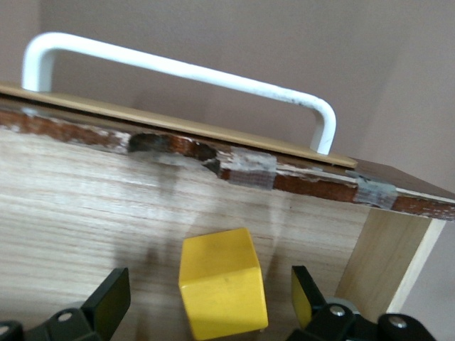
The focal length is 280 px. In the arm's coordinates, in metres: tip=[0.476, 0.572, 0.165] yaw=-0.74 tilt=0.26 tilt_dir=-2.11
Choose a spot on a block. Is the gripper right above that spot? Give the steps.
Block: pixel (222, 291)
Where the gripper would land: (211, 271)
Offset right in the image ≈ 0.006 m
Offset up in the image ≈ -0.009 m
Image right, in the arm's axes = (cos(yaw), sin(yaw)) = (cos(-0.74), sin(-0.74)) = (0.738, -0.674)
Image up, in the arm's axes = (-sin(yaw), cos(yaw)) = (0.674, 0.738)
Move = offset right × image right + offset up × image up = 0.006 × (0.738, -0.674) + (-0.009) × (0.674, 0.738) = (-0.002, -0.011) m
Target = tip + move = (0.476, 0.572) + (-0.002, -0.011) = (0.474, 0.561) m
Distance to move = √((-0.002)² + (-0.011)²) = 0.011 m
Lined up (within 0.02 m)? 0.011 < 0.02, so yes
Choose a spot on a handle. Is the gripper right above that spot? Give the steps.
Handle: pixel (185, 67)
Where the gripper would land: (211, 271)
Offset right in the image ≈ -0.010 m
Offset up in the image ≈ 0.114 m
Image right, in the arm's axes = (cos(yaw), sin(yaw)) = (cos(-0.74), sin(-0.74)) = (0.738, -0.674)
Image up, in the arm's axes = (-sin(yaw), cos(yaw)) = (0.674, 0.738)
Move = offset right × image right + offset up × image up = -0.010 × (0.738, -0.674) + 0.114 × (0.674, 0.738) = (0.069, 0.091) m
Target = tip + move = (0.476, 0.572) + (0.069, 0.091) = (0.545, 0.663) m
Distance to move = √(0.069² + 0.091²) = 0.114 m
Lined up (within 0.02 m)? 0.114 ≥ 0.02, so no
